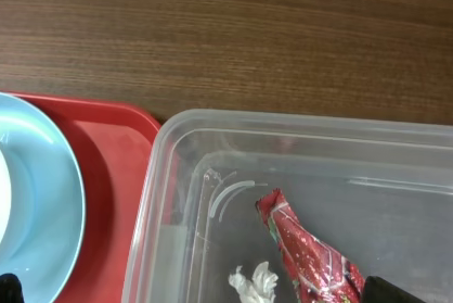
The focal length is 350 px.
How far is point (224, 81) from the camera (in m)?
0.264
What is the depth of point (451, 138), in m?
0.142
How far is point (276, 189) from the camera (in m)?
0.232
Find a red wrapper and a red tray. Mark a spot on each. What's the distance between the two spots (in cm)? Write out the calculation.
Red wrapper: at (325, 276), depth ≈ 21.3 cm
Red tray: at (111, 130), depth ≈ 26.6 cm
Offset in the image plane ≈ 17.0 cm
Depth offset = 26.6 − 21.3 = 5.3 cm
Total distance = √(offset in the image plane² + depth offset²) = √(17.0² + 5.3²) = 17.8 cm
